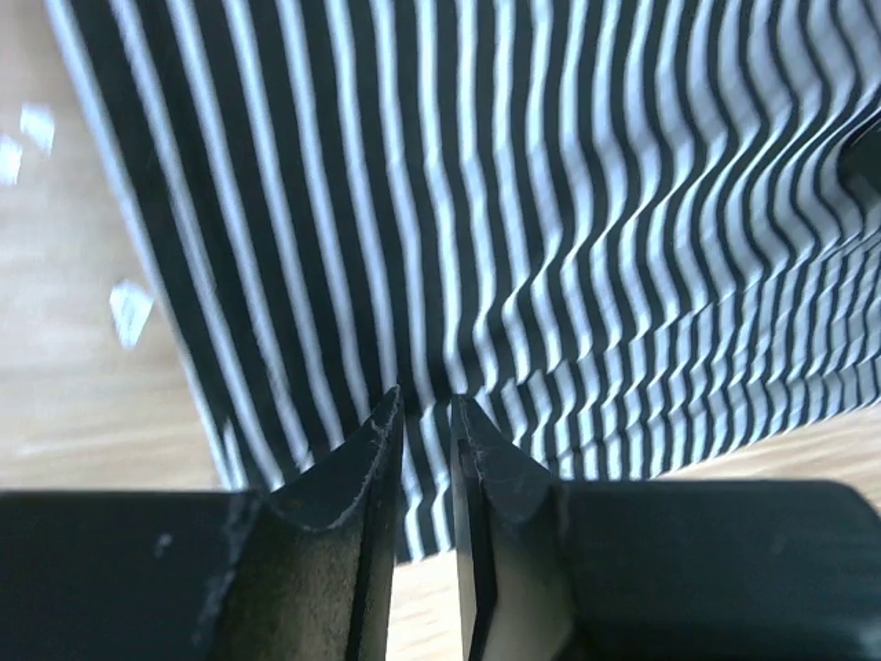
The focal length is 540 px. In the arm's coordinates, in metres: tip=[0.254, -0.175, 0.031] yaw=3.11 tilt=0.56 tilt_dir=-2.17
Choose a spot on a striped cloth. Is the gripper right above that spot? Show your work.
Striped cloth: at (570, 212)
Going straight down, the gripper lands at: (414, 375)
Error right in the image ≈ 0.045 m
Error up in the image ≈ 0.047 m
Image right, in the arm's axes = (cos(yaw), sin(yaw)) = (cos(3.11), sin(3.11)) = (-1.000, 0.032)
Image up, in the arm's axes = (-sin(yaw), cos(yaw)) = (-0.032, -1.000)
Move = error right × image right + error up × image up = 0.045 × (-1.000, 0.032) + 0.047 × (-0.032, -1.000) = (-0.047, -0.046) m
New position = tip + move = (0.254, -0.175) + (-0.047, -0.046) = (0.207, -0.221) m
Distance to move = √((-0.047)² + (-0.046)²) = 0.066 m
Lined up (within 0.02 m)? 0.066 ≥ 0.02, so no
